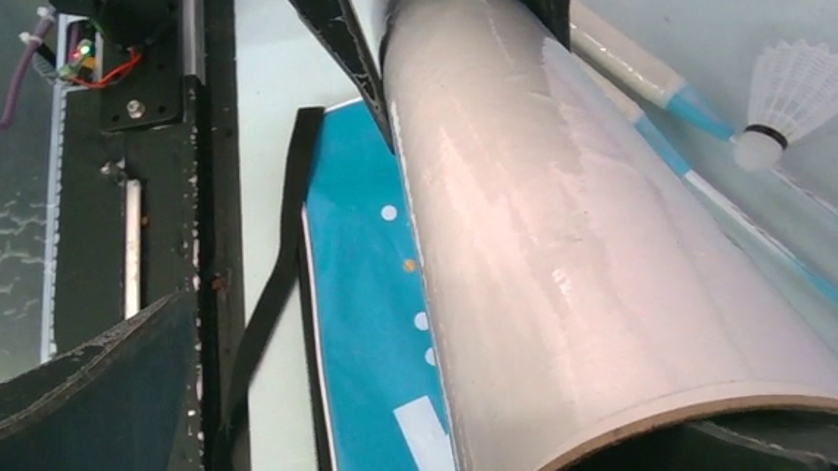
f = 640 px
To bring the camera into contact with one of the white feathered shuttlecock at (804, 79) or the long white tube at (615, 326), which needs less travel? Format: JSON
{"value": "the long white tube"}
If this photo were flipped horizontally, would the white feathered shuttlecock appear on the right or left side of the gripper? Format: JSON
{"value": "left"}
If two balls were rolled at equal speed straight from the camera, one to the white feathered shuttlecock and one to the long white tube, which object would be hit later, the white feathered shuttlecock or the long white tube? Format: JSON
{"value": "the white feathered shuttlecock"}
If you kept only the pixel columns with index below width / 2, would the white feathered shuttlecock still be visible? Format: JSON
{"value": "no"}
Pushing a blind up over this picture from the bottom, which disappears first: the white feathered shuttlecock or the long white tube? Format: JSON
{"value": "the long white tube"}
